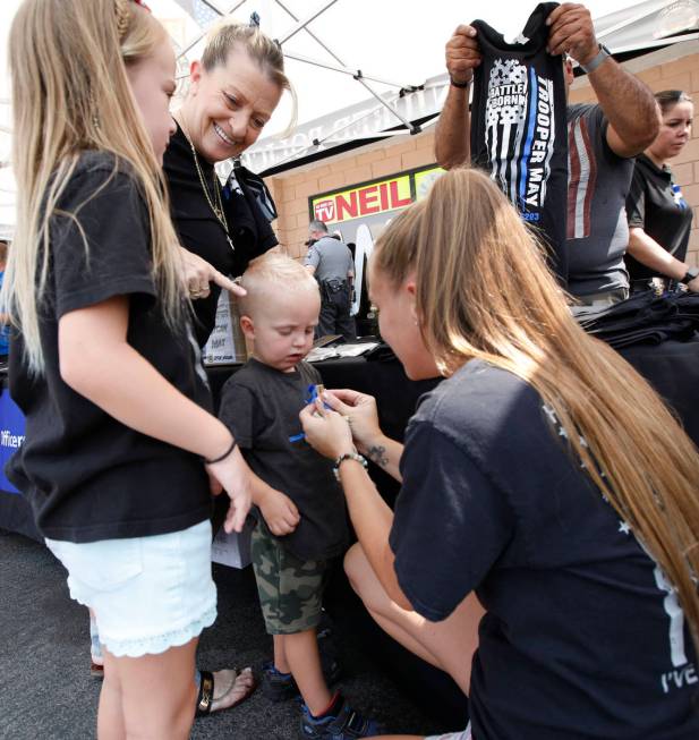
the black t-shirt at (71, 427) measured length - 0.50 m
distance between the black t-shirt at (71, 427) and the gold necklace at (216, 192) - 0.71 m
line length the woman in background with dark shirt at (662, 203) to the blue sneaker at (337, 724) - 1.61 m
